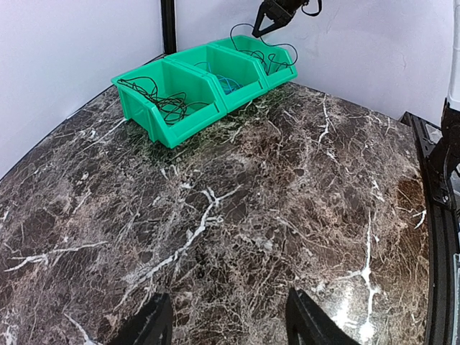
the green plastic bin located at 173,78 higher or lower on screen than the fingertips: higher
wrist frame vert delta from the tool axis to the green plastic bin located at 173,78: 7.3 cm up
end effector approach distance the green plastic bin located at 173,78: 41.5 cm
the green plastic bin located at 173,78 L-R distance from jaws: 10.2 cm left
